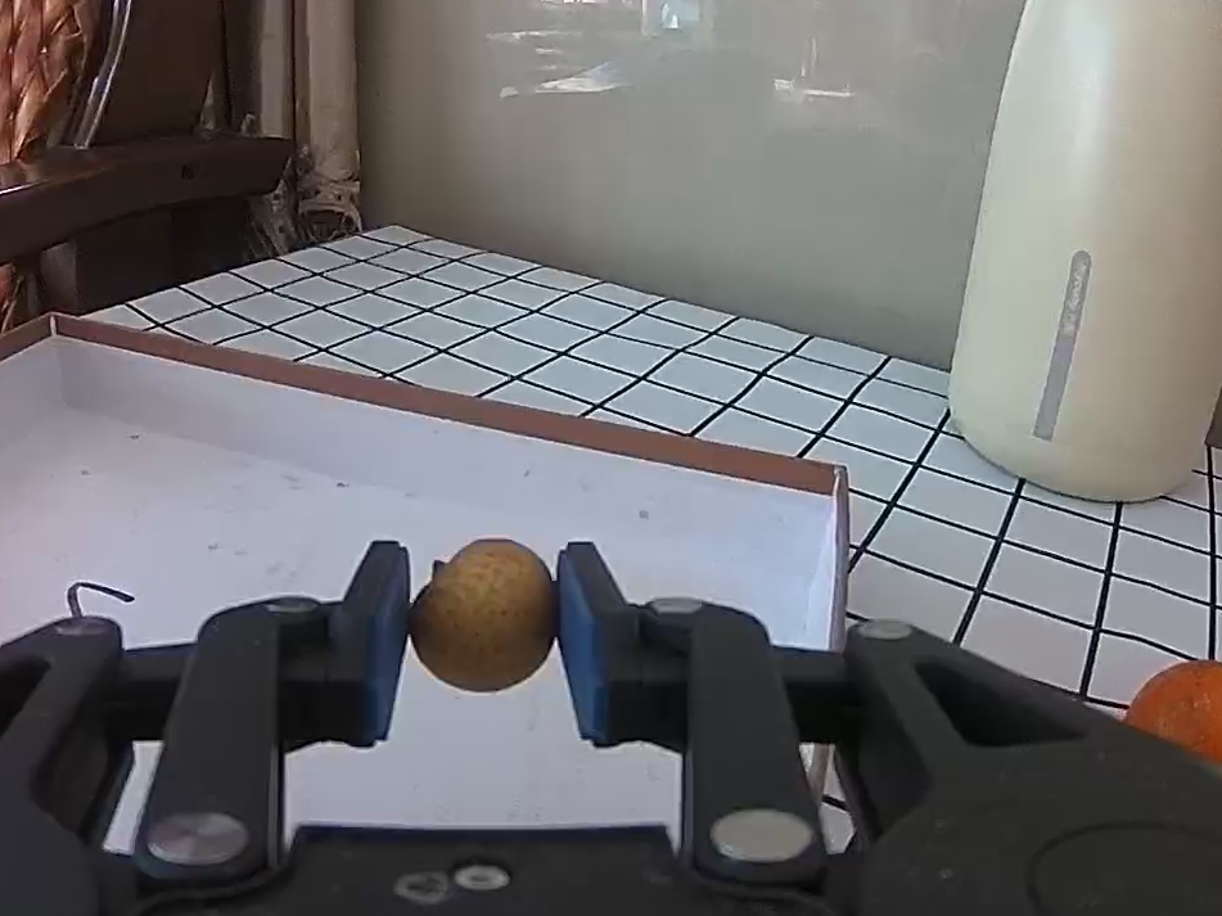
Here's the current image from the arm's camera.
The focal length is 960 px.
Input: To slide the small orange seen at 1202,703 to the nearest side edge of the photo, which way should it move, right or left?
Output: right
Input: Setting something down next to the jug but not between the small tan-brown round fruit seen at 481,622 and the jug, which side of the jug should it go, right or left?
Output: right
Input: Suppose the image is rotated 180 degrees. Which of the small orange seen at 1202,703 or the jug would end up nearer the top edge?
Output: the small orange
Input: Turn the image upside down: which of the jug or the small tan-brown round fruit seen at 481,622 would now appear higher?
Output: the small tan-brown round fruit
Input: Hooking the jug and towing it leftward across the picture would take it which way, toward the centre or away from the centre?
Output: toward the centre
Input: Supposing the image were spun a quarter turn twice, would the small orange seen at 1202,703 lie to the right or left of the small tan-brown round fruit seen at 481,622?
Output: left
